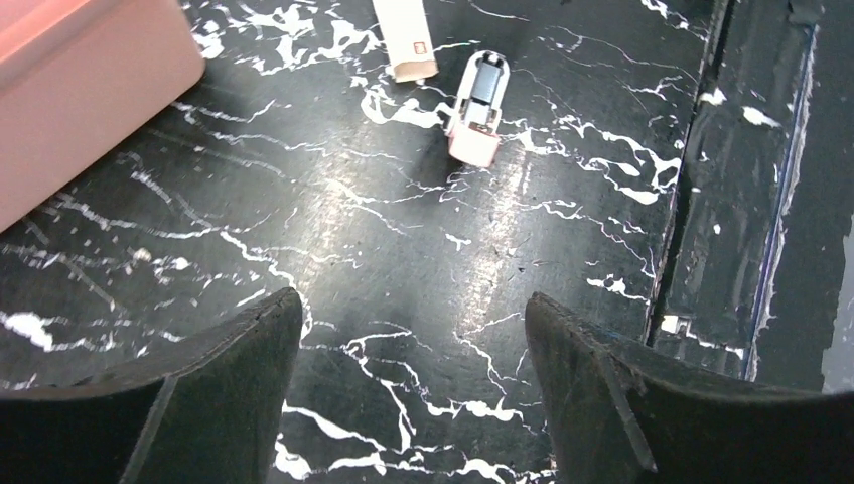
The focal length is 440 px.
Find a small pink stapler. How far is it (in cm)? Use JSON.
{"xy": [481, 75], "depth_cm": 26.7}
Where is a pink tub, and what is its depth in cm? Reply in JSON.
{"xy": [102, 59], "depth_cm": 18.7}
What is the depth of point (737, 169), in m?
0.303
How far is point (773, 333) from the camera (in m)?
0.287
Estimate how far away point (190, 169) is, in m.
0.257
